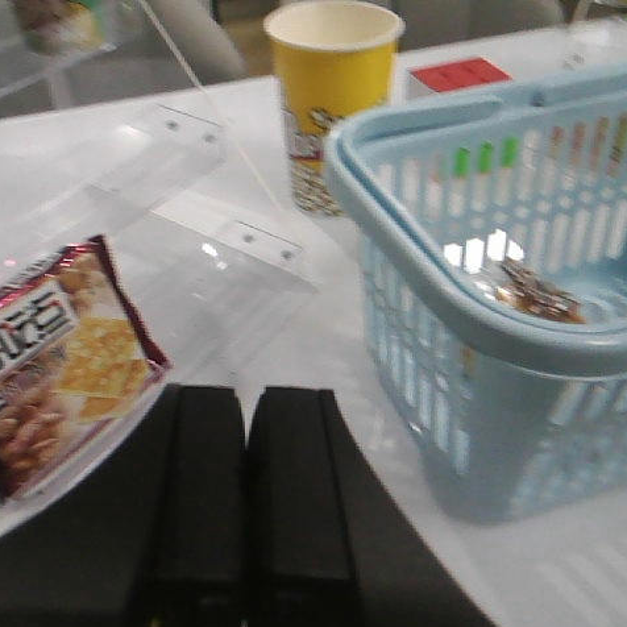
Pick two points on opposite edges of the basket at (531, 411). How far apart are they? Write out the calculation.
Real size ≈ 26.9 cm
Opposite edges: (492, 88), (567, 499)
Size in pixels = √((567 - 492)² + (499 - 88)²) = 418 px
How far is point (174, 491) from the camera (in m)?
0.085
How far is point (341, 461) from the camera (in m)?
0.092
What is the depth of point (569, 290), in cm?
54.3
